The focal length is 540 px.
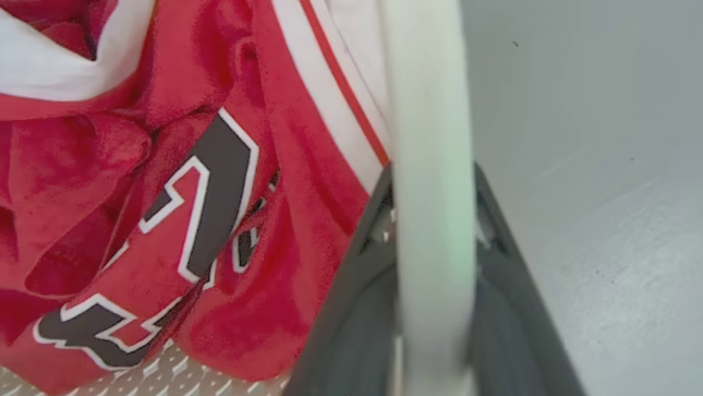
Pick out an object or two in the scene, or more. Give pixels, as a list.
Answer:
- white side handle (425,27)

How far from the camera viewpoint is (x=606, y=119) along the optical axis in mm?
249

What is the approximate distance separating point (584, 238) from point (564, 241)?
0.011m

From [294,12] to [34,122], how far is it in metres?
0.098

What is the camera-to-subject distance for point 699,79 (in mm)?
242

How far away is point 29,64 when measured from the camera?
0.611 ft

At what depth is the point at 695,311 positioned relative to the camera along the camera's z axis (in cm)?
26.3

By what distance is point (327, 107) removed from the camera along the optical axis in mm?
189

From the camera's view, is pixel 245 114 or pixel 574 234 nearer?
pixel 245 114

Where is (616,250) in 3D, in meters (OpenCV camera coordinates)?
(0.134, 0.027, 0.260)

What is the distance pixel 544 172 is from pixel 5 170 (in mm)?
220

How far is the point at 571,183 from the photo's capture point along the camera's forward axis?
0.255 m

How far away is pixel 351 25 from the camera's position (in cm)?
19.1

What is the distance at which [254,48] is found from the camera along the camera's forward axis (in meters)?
0.199

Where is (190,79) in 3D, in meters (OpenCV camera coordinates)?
(-0.059, -0.044, 0.200)

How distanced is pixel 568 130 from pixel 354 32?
0.124 meters

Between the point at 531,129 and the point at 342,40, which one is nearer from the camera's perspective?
the point at 342,40
